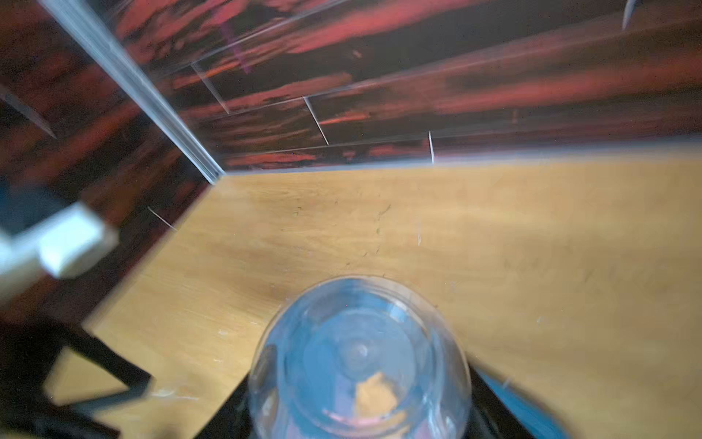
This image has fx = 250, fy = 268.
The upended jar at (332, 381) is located 1 in from the end effector's fingertips.
